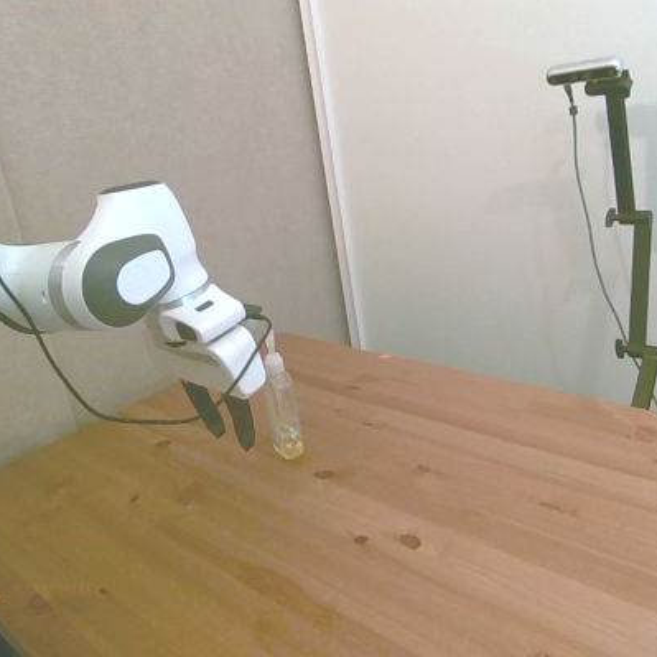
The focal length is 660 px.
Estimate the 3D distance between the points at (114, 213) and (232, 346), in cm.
18.6
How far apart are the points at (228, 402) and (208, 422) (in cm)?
9.1
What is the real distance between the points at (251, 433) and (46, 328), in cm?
26.6
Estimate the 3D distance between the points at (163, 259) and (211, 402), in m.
0.251
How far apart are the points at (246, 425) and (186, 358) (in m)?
0.108
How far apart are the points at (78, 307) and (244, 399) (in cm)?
23.4
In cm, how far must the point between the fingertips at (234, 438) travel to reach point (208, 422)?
4.2
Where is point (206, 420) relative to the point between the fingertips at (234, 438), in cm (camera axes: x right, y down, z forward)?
-3.8, -2.2, 0.7
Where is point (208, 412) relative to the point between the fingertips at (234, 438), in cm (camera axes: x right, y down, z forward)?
-3.6, -3.2, 0.8
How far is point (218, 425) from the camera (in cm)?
85.8
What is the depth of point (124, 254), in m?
0.637
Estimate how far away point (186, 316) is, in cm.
71.6
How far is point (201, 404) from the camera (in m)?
0.837
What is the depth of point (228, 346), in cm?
71.3
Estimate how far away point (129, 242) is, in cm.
65.1
